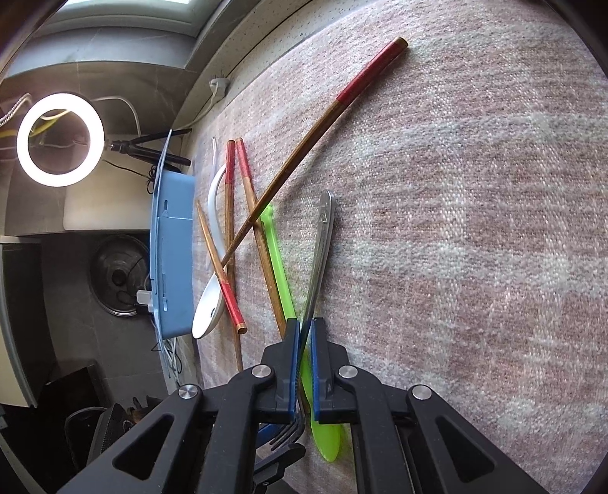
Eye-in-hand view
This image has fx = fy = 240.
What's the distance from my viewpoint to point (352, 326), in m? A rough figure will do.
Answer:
Roughly 0.10 metres
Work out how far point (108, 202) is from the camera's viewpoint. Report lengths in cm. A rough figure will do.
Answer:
Roughly 48 centimetres
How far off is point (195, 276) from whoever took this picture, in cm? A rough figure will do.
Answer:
Roughly 30 centimetres
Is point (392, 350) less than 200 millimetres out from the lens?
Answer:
Yes
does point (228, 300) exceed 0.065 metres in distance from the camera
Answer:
Yes
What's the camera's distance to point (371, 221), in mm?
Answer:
Roughly 97 millimetres
